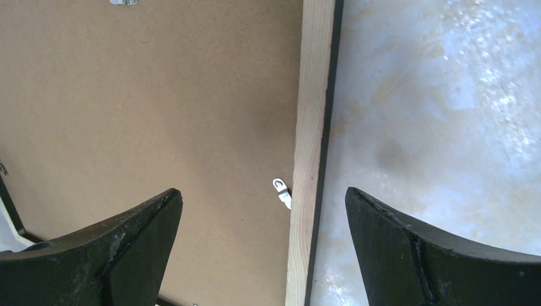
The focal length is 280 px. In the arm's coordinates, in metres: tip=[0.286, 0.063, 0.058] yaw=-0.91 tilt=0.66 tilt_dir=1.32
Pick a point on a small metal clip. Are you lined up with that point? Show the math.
Small metal clip: at (284, 196)
Going straight down, the gripper lands at: (293, 163)
Gap right in the picture: about -0.005 m
Gap up in the picture: about -0.026 m
Picture right, in the arm's axes = (cos(yaw), sin(yaw)) = (cos(-0.91), sin(-0.91)) = (0.614, -0.790)
Picture up, in the arm's axes = (-sin(yaw), cos(yaw)) = (0.790, 0.614)
Move = gap right * picture right + gap up * picture up = -0.005 * (0.614, -0.790) + (-0.026) * (0.790, 0.614) = (-0.024, -0.012) m
New position = tip + move = (0.286, 0.063) + (-0.024, -0.012) = (0.262, 0.051) m
Length of the move = sqrt((-0.024)^2 + (-0.012)^2) = 0.027 m
Lined up (within 0.02 m)? 0.027 >= 0.02, so no
